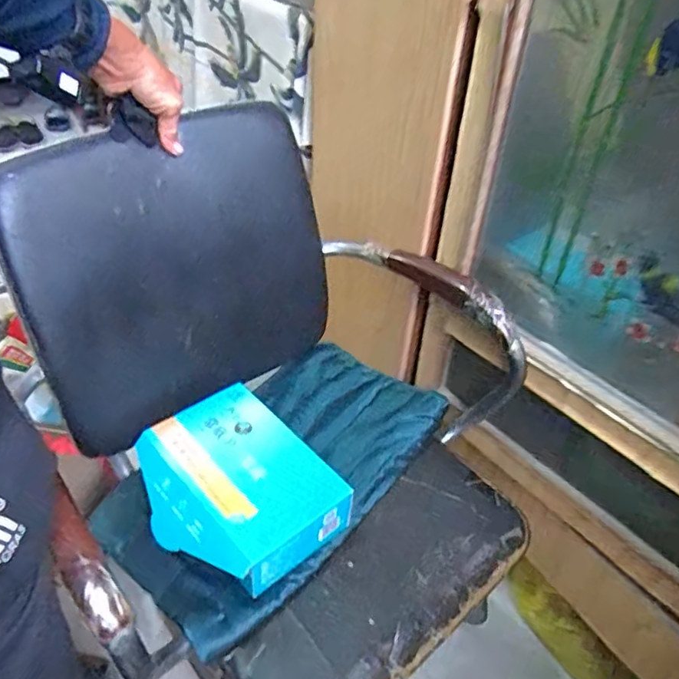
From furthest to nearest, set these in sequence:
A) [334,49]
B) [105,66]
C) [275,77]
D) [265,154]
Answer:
[275,77], [334,49], [265,154], [105,66]

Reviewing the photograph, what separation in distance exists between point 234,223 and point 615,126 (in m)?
0.479

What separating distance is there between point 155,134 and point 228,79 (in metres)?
0.809

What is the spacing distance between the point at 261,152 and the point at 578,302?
45.3 cm

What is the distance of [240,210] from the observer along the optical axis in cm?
79.1

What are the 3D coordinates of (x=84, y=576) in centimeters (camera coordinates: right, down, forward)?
(-21.1, 19.6, 46.7)

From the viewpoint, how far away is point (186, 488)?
698 millimetres

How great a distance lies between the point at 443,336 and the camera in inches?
35.06

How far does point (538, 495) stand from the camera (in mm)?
893

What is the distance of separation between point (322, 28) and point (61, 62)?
599 millimetres

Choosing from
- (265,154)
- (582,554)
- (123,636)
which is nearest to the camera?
(123,636)

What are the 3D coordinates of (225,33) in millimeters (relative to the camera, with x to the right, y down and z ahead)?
(-261, -698, 1312)

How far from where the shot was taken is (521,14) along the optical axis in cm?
60.2

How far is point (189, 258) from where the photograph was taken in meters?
0.780

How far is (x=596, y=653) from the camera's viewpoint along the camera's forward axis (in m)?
0.948

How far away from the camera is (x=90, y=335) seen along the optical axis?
71.2 centimetres

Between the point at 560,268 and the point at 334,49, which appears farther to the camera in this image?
the point at 334,49

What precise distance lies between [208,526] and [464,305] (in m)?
0.432

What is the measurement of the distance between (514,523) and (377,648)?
26.0cm

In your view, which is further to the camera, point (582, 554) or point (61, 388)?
point (582, 554)

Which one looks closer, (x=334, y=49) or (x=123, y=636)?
(x=123, y=636)

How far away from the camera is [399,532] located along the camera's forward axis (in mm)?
777

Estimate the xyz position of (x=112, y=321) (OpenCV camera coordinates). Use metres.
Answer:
(-0.291, -0.023, 0.730)
